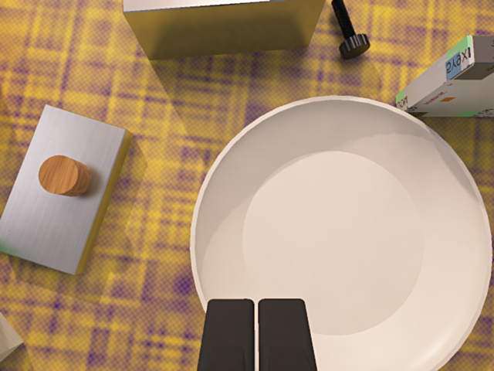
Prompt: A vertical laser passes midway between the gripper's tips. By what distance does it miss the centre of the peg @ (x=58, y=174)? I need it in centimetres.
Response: 9

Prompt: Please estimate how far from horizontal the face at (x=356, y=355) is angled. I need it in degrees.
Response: 26

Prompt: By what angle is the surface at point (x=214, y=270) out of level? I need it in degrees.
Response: 33

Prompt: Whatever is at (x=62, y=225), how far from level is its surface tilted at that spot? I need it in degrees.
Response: 0

